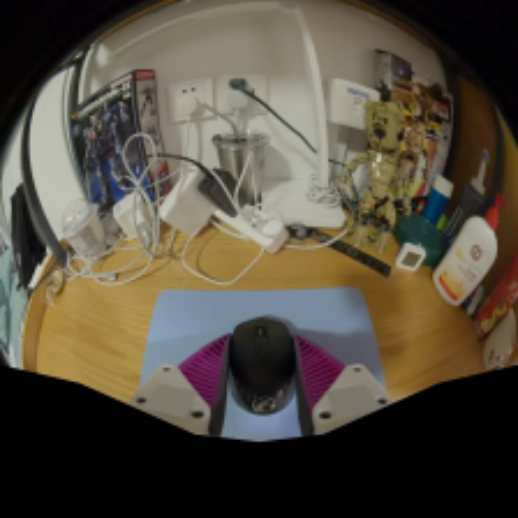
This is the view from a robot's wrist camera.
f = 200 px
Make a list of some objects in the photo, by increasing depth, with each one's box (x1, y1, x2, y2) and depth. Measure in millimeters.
- gold robot figure: [338, 102, 412, 252], 192 mm
- blue mouse pad: [141, 287, 386, 442], 218 mm
- white square device: [395, 243, 426, 271], 251 mm
- white power adapter: [178, 95, 199, 116], 268 mm
- white power strip: [215, 206, 289, 254], 269 mm
- white power adapter: [227, 88, 247, 111], 270 mm
- white power adapter: [160, 169, 215, 236], 275 mm
- white power adapter: [113, 192, 153, 240], 281 mm
- black ruler: [308, 229, 391, 278], 307 mm

